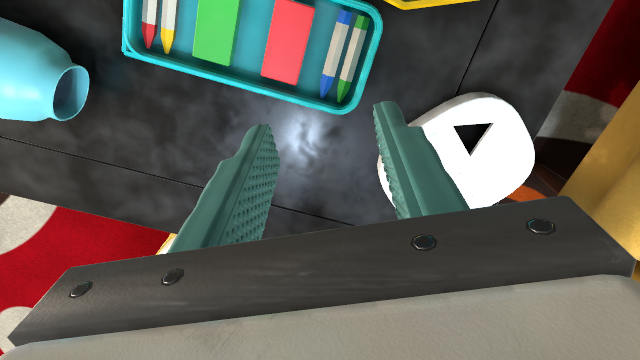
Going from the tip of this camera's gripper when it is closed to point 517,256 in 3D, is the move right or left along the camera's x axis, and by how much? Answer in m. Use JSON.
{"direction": "right", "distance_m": 0.030}

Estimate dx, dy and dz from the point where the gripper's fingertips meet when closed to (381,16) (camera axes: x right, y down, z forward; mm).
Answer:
(63, -150, 200)

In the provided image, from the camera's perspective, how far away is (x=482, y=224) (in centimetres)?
6.9

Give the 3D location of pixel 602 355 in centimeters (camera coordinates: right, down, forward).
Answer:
(3.4, 2.1, 4.4)

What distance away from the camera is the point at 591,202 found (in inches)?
26.50

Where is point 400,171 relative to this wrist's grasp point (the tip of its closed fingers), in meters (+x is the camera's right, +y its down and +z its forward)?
(0.023, 0.020, -0.070)

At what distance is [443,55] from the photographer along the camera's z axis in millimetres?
400

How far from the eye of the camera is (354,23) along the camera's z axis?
385 mm

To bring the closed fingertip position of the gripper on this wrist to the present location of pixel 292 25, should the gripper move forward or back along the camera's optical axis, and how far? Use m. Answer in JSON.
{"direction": "forward", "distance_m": 0.184}

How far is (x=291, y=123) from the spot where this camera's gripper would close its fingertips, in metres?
0.261

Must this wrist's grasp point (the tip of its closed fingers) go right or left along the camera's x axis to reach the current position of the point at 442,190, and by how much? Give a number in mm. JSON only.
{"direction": "right", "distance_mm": 31}

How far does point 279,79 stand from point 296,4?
0.248 feet

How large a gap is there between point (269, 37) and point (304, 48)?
37mm

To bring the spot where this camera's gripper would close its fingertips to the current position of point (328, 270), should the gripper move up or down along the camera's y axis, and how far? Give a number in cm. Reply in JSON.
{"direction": "down", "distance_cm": 3.9}

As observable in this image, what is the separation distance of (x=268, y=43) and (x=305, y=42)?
3.8 cm

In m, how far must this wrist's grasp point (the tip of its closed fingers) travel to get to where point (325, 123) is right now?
0.257

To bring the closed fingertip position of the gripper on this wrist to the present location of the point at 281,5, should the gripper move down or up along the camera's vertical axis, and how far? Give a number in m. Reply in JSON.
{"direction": "up", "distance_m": 0.150}

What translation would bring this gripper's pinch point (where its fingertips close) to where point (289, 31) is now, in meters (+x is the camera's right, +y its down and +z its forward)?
(-0.034, -0.129, 0.187)

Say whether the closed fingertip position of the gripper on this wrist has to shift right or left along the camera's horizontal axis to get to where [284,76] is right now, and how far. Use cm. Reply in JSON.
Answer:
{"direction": "left", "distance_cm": 4.1}

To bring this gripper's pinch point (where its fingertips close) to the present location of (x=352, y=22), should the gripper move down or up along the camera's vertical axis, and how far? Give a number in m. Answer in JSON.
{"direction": "up", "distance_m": 0.144}
